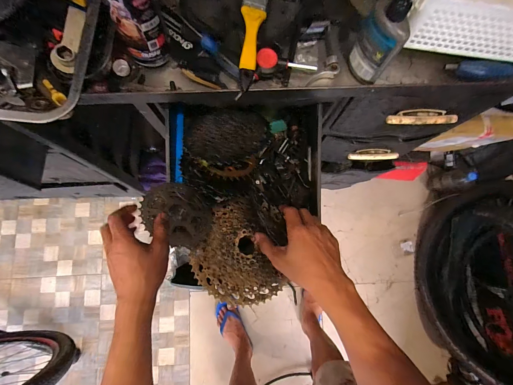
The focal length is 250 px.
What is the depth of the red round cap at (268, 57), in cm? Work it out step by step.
Opposite edges: (256, 58), (278, 58)
True span ≈ 3.2 cm
Apparent span = 278 − 256 = 22 px
Distance from the camera = focal length × true span ÷ apparent span = 250 × 3.2 ÷ 22 = 36.4 cm
